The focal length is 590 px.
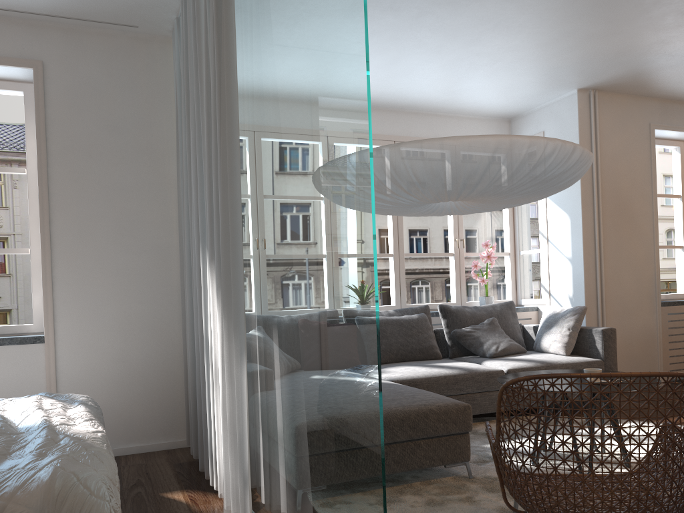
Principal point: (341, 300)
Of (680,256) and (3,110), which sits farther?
(3,110)

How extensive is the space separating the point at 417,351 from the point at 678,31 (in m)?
3.00

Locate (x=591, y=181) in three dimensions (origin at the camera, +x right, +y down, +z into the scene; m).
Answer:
(2.29, -1.10, 5.42)

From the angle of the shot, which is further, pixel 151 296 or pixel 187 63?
pixel 151 296

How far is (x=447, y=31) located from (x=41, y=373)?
11.5ft

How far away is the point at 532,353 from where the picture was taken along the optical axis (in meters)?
5.05

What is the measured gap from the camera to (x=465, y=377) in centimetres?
421

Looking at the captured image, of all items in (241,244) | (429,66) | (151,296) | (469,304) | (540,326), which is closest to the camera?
(241,244)

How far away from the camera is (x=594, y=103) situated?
5.45m

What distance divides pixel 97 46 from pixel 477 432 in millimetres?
3611

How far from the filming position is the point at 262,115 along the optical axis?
2.30 metres

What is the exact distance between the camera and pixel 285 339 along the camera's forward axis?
6.99 ft

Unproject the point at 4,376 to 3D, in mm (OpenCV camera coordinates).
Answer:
(-2075, 464, 3630)

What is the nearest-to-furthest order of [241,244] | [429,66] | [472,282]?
[241,244] → [429,66] → [472,282]

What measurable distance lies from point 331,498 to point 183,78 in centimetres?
273

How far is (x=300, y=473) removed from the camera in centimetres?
203

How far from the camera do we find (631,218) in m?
5.61

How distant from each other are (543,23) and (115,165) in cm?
303

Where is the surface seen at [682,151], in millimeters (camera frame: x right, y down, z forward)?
(3573, -1571, 6202)

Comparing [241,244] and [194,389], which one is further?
[194,389]

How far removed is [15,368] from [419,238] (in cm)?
5202

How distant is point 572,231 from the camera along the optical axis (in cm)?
550

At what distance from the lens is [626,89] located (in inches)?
214
